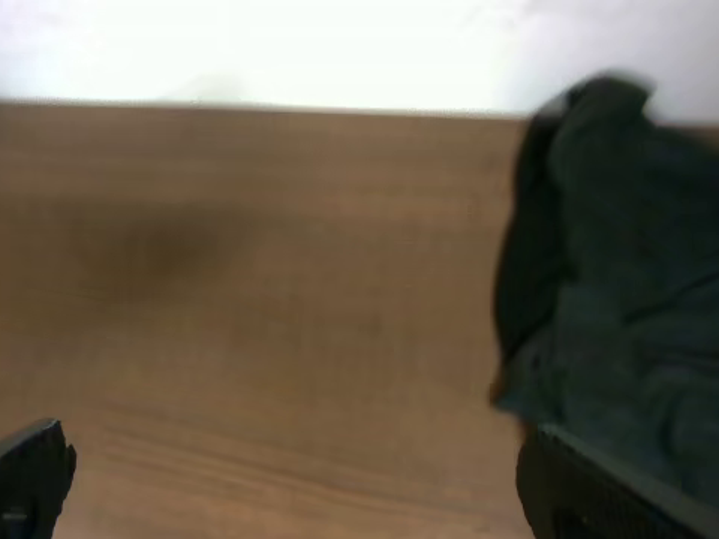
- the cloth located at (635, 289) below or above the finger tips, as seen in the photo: above
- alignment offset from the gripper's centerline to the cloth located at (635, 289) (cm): right 30, then down 12
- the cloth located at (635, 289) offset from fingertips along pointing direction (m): 0.31
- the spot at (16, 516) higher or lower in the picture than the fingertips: lower
